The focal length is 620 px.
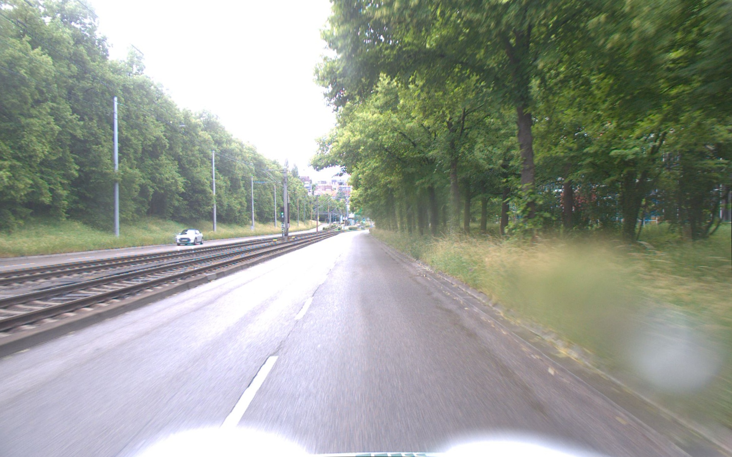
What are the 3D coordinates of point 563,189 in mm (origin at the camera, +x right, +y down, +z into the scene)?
(10385, -1801, 33352)

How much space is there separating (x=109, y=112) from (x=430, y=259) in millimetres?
37584

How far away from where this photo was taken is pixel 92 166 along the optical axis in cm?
4814

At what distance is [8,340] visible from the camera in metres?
7.36

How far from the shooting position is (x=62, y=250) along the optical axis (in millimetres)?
37204

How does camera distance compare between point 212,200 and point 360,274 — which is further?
point 212,200

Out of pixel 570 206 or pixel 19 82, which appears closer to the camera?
pixel 570 206

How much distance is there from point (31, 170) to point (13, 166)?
191 inches

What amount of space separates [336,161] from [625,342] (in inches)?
983

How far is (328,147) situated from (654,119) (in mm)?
18008

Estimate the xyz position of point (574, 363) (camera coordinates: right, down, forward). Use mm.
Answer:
(2273, 1481, 6912)

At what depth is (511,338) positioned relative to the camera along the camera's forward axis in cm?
843

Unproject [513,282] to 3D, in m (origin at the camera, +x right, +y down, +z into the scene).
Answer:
(2.20, 0.85, 9.56)

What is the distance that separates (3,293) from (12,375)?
867 centimetres

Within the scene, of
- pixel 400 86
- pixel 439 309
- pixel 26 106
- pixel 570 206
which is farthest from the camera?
pixel 26 106

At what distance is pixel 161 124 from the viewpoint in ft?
223

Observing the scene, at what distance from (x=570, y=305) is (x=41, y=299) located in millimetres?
10362

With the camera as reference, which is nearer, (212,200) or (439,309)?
(439,309)

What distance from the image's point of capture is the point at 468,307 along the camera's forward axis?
459 inches

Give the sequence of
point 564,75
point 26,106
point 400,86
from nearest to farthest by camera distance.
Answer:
point 564,75 < point 400,86 < point 26,106

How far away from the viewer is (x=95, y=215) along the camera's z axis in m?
48.9

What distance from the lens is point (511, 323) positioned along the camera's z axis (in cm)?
937

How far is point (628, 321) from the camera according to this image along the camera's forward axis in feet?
18.1
